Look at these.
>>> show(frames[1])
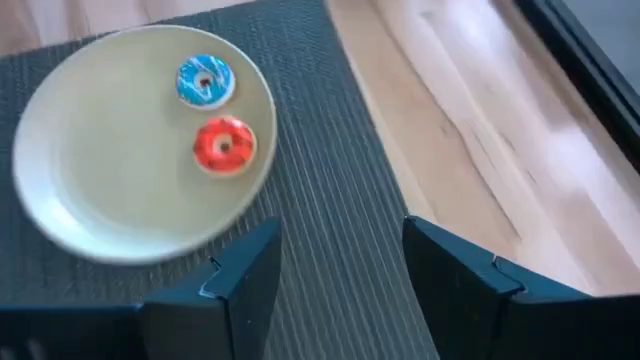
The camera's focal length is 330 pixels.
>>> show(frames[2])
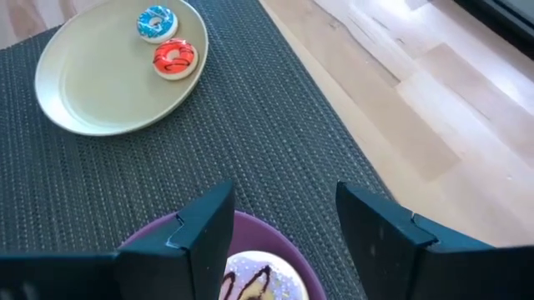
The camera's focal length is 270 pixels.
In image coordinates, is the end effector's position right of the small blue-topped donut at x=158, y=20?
Yes
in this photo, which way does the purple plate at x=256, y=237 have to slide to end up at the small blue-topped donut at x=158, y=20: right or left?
Left
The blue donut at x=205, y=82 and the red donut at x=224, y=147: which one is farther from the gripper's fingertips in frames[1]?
The blue donut
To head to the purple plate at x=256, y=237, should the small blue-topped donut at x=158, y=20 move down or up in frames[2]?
Down
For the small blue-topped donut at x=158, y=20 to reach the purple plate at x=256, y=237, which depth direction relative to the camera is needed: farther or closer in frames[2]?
Closer
